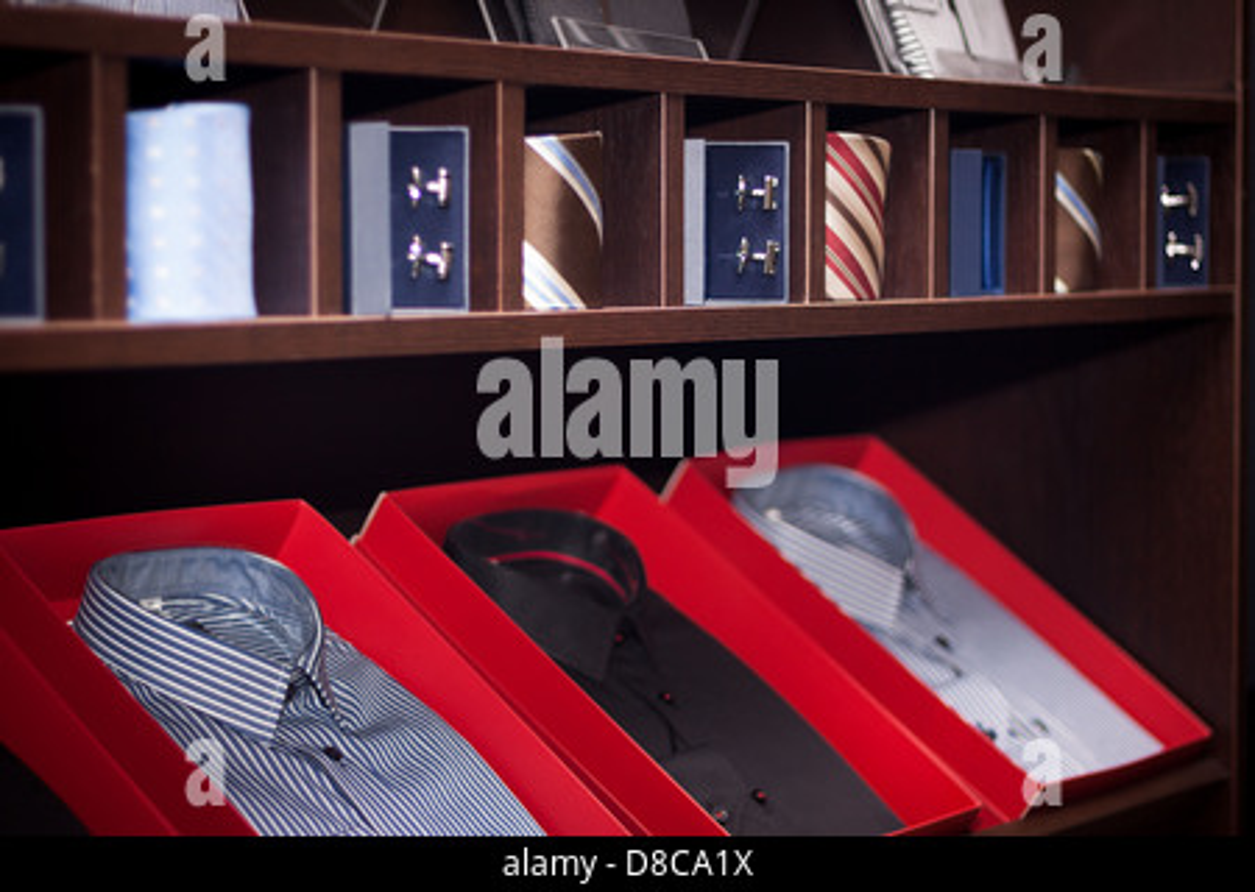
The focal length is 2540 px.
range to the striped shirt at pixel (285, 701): 48.8 in
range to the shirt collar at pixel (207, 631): 51.3 in
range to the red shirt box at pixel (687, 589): 60.3 in
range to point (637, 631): 56.9 in
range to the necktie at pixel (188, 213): 42.7 in
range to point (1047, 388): 68.0 in
